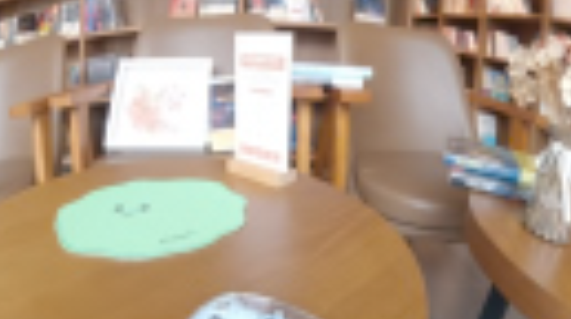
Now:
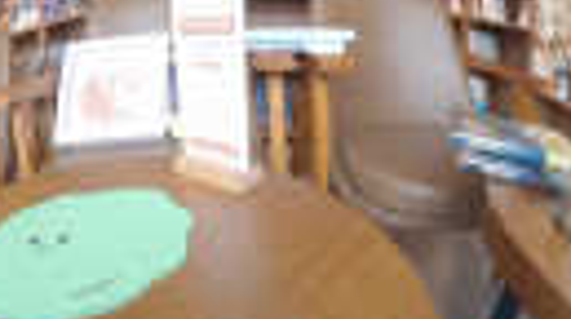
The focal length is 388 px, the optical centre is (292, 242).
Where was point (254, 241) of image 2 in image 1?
[292, 217]
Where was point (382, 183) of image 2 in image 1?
[389, 198]
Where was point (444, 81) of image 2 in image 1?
[450, 116]
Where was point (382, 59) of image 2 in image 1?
[396, 94]
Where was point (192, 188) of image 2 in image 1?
[240, 182]
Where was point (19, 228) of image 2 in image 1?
[103, 198]
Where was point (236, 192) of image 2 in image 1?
[276, 187]
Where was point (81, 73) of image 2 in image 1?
[131, 86]
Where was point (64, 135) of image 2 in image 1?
[113, 139]
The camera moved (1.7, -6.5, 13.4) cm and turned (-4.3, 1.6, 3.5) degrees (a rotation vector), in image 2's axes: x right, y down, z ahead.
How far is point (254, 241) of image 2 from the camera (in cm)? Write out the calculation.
Same point in image 1: (292, 217)
Lens distortion: small
With the camera's turn undone = (292, 217) rotated by (4.3, -1.6, -3.5) degrees = (279, 188)
Disparity in y = 188 − 241 = -53 px
Pixels from centre = 188 − 242 = -54 px
Depth = (focal length × move down − pixels from centre × move ahead) ÷ disparity = (388 × (-6.5) − (-54) × 13.4) ÷ (-53) = (-2522 − (-723.6)) ÷ (-53) = -1798.4 ÷ (-53) = 33.9 cm
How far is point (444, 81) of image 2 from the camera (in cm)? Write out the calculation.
Same point in image 1: (450, 116)
Lens distortion: too large to triangulate
Depth ≈ 100.6 cm
